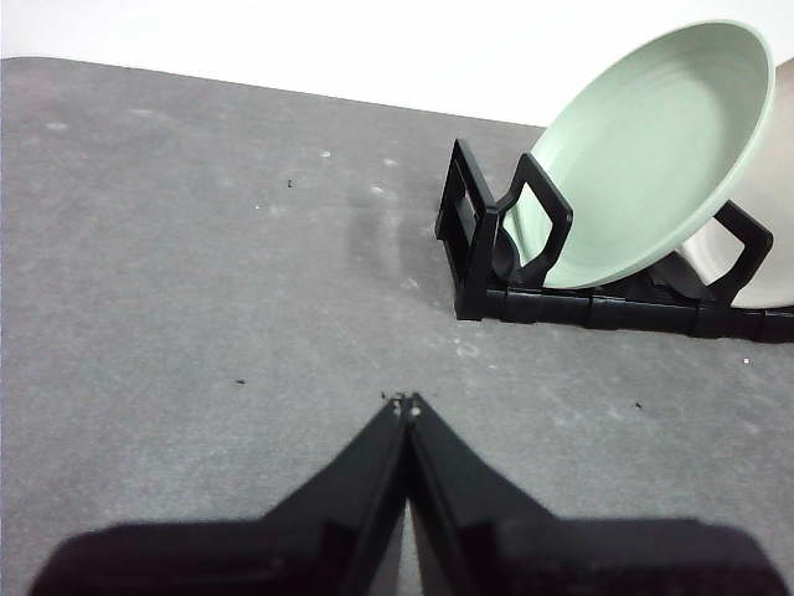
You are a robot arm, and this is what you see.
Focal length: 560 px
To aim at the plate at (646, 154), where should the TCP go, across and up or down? Right 0.160 m; up 0.029 m
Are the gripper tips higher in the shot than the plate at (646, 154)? No
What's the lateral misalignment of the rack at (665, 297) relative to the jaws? Right 0.180 m
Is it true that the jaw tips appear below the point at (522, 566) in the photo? No
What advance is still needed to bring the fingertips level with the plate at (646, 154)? 0.283 m
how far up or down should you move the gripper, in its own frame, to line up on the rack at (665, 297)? Down 0.066 m
